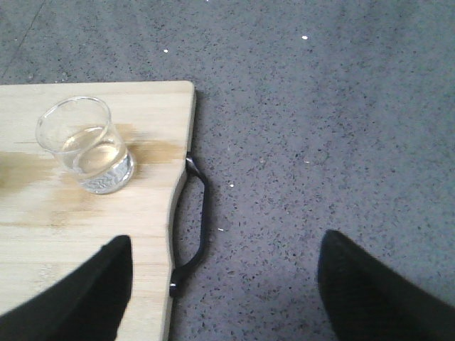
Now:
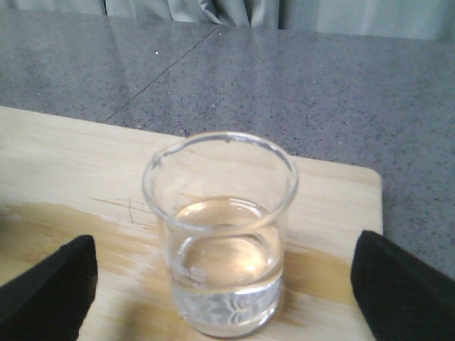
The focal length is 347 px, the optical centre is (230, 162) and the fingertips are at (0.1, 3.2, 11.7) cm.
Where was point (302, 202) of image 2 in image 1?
[146, 113]
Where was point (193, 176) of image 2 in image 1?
[63, 124]
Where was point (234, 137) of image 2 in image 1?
[73, 99]
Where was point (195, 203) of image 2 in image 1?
[69, 138]
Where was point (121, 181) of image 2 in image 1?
[30, 127]
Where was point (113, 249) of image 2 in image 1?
[39, 168]
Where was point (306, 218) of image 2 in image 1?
[148, 123]
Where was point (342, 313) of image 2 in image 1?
[164, 167]
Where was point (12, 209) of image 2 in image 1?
out of view
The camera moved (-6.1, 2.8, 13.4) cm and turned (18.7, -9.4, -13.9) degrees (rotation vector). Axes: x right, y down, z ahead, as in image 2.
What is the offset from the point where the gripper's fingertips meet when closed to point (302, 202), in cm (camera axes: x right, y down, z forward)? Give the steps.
Same point in image 1: (146, 113)
Lens distortion: small
Corrected for the turn = (146, 113) rotated by (-18.7, 9.4, 13.9) degrees = (205, 215)
Shift in x = 205 − 302 = -97 px
Pixels from centre = 205 − 230 = -25 px
Depth = (focal length × move right − pixels from centre × move ahead) ÷ shift = (347 × (-6.1) − (-25) × 13.4) ÷ (-97) = (-2116.7 − (-335)) ÷ (-97) = -1781.7 ÷ (-97) = 18.4 cm
Right of the camera = (x − centre x) × depth ÷ focal length = (302 − 230) × 18.4 ÷ 347 = 3.8 cm
Down from the camera = (y − centre y) × depth ÷ focal length = (202 − 162) × 18.4 ÷ 347 = 2.1 cm
Offset = (right, down, depth) − fingertips = (3.8, 2.1, 18.4) − (0.1, 3.2, 11.7) = (3.7, -1.1, 6.7) cm
Between the fingers? no
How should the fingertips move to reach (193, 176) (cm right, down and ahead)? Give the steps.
Same point in image 1: (63, 124)
Lens distortion: too large to triangulate
Depth ≈ 13.1 cm
Right of the camera = (x − centre x) × depth ÷ focal length = (193 − 230) × 13.1 ÷ 347 = -1.4 cm
Down from the camera = (y − centre y) × depth ÷ focal length = (176 − 162) × 13.1 ÷ 347 = 0.5 cm
Offset = (right, down, depth) − fingertips = (-1.4, 0.5, 13.1) − (0.1, 3.2, 11.7) = (-1.5, -2.7, 1.4) cm
Between the fingers? no
